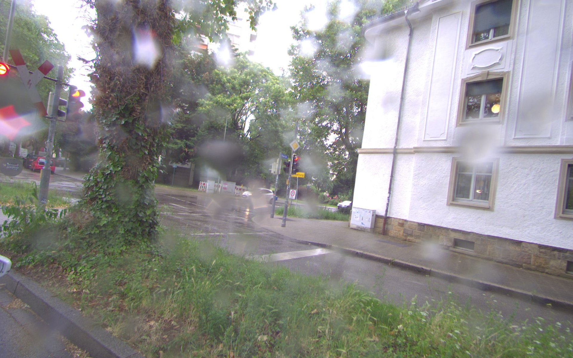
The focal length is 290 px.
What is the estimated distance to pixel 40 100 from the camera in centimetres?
660

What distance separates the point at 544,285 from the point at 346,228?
7.73m

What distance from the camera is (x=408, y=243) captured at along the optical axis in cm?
1207

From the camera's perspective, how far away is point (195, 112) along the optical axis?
34954mm

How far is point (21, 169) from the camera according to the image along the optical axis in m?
9.90

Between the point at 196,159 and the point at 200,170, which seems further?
the point at 200,170

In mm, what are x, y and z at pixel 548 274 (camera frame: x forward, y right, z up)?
(8962, 7940, -2576)

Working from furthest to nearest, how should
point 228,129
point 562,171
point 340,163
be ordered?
point 228,129 → point 340,163 → point 562,171

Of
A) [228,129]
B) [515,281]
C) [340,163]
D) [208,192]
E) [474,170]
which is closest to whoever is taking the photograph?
[515,281]

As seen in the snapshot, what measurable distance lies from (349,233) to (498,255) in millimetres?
5309

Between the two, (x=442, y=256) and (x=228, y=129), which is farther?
(x=228, y=129)

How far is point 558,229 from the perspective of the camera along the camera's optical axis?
9110 millimetres

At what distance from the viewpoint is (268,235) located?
1026cm

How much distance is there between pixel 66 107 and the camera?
6.94 metres

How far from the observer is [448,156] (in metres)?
11.6

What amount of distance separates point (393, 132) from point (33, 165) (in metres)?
37.7

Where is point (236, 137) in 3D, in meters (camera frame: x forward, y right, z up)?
(34.86, -6.09, 5.66)

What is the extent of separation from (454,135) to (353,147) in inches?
492

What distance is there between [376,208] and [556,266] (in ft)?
21.4

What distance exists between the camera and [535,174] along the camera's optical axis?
31.6 feet

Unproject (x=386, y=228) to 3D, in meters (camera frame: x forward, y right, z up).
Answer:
(13.44, 4.48, -1.82)

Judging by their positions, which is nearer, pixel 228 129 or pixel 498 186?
pixel 498 186

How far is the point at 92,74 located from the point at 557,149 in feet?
40.4
